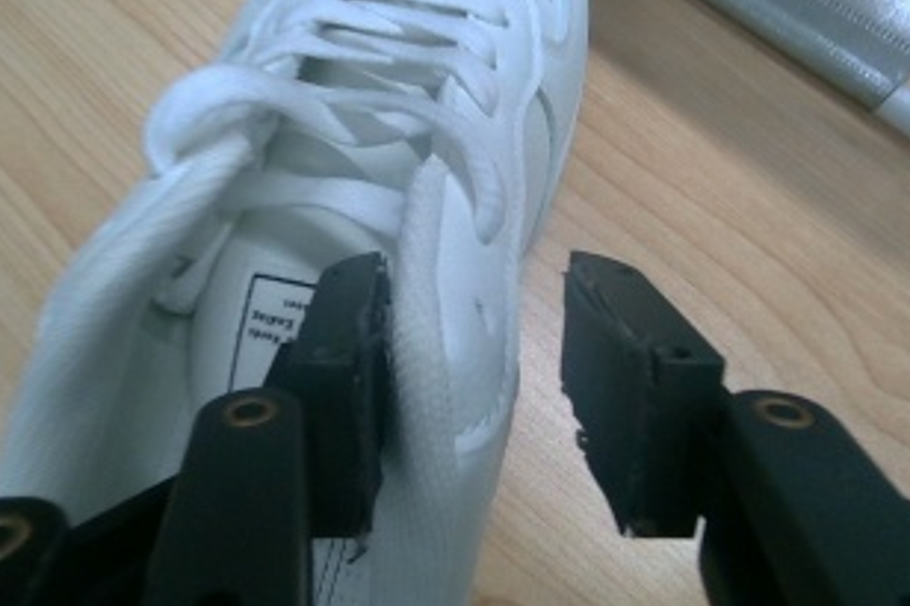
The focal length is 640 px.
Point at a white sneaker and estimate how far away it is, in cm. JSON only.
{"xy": [367, 128], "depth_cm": 12.4}
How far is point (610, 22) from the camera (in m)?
0.226
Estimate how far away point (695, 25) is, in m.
0.225
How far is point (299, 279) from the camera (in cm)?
11.9
